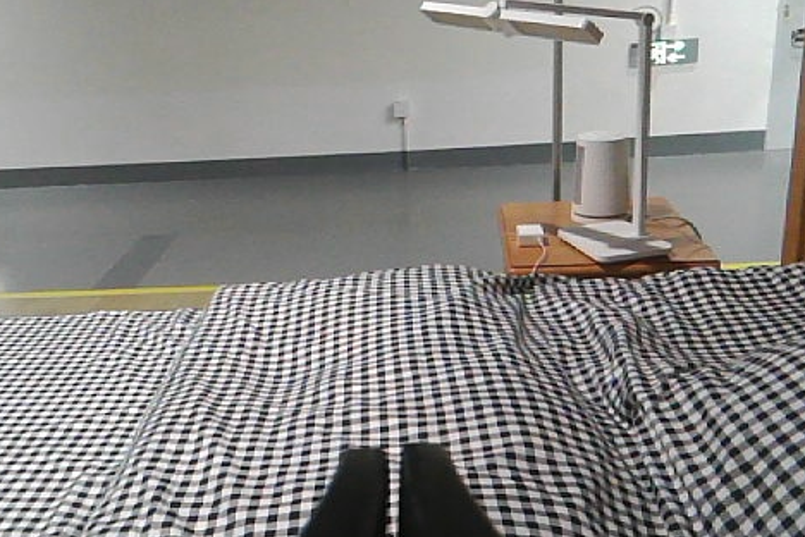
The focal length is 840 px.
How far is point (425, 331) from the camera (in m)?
1.151
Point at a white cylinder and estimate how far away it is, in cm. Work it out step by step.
Position in the image: (602, 181)
Endpoints: (601, 218), (603, 131)
Size in the image = √((603 - 601)² + (218 - 131)²) = 87 px
Physical size ≈ 18.6 cm
Depth = focal length · physical size / size in the image = 840 · 18.6 / 87 = 179.6 cm
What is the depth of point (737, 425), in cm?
83.7
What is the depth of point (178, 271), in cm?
327.9
